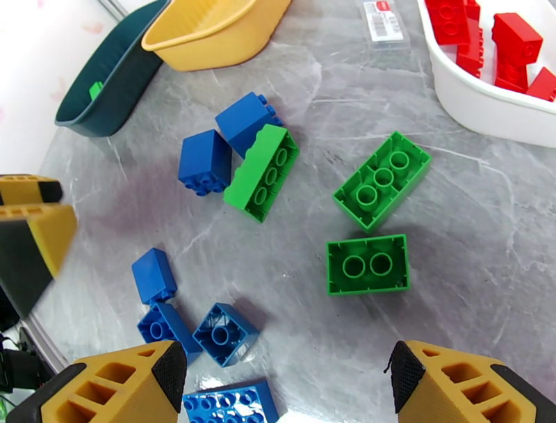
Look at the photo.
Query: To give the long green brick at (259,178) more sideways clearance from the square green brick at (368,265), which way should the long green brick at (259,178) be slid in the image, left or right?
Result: left
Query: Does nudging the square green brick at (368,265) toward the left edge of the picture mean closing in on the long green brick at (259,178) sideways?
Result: yes
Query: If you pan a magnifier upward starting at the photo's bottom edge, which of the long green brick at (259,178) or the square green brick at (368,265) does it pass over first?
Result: the square green brick
